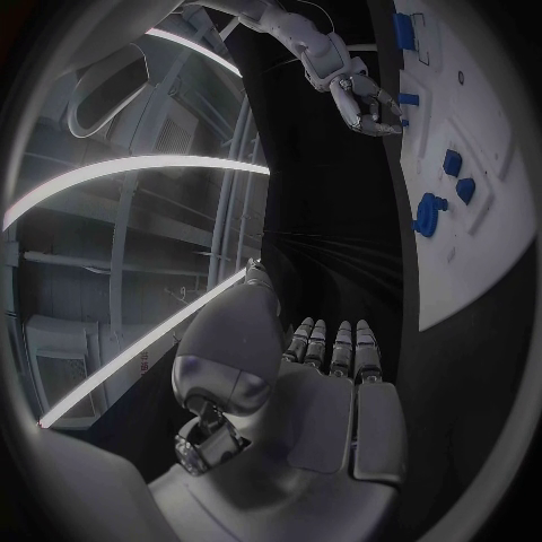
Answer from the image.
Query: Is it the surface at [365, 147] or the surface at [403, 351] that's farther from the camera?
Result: surface at [365, 147]
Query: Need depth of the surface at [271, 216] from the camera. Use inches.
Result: 65.7
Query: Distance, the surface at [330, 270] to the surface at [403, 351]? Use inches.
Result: 36.7
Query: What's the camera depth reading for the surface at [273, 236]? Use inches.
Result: 62.2
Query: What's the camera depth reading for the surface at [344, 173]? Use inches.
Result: 45.8
